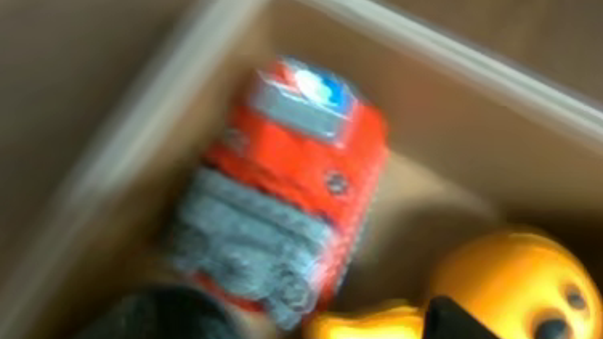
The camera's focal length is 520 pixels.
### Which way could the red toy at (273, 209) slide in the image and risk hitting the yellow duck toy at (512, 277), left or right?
right

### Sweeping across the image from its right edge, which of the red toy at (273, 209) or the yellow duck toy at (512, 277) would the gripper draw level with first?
the yellow duck toy

